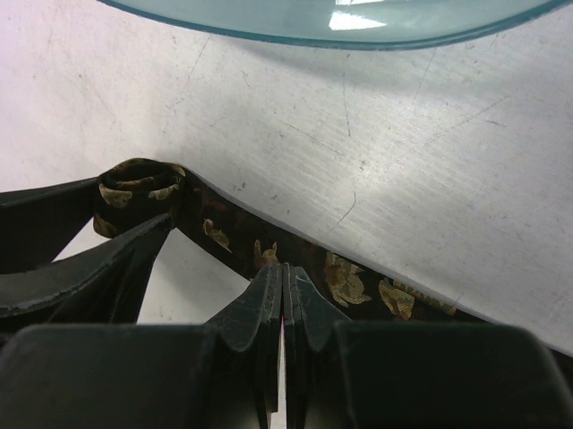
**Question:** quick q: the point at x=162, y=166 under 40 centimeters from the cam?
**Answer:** Yes

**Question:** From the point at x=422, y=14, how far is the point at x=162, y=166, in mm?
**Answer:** About 191 millimeters.

